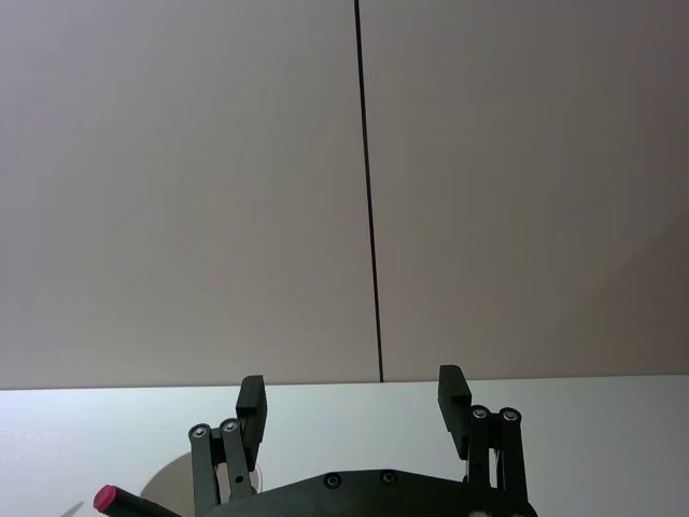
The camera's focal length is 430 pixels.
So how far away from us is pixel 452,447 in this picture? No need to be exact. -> Its depth is about 0.46 m.
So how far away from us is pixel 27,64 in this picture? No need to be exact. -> Its depth is about 0.44 m.
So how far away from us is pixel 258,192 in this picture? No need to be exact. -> Its depth is about 0.47 m.
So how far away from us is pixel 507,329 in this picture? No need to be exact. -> Its depth is about 0.51 m.
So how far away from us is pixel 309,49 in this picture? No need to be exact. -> Its depth is about 0.41 m.
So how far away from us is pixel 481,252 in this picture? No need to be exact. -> Its depth is about 0.48 m.
